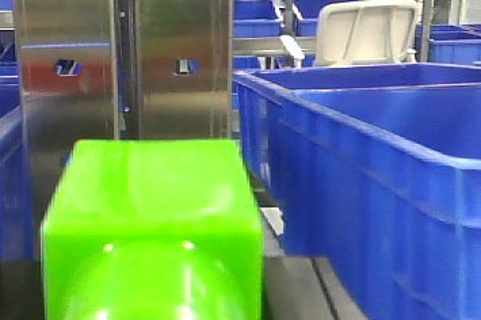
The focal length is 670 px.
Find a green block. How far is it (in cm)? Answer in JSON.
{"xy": [147, 223], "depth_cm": 9.0}
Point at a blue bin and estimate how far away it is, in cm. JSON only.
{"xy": [428, 212], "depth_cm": 33.5}
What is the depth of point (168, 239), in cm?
9.1
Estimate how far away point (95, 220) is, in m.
0.091
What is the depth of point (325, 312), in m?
0.093
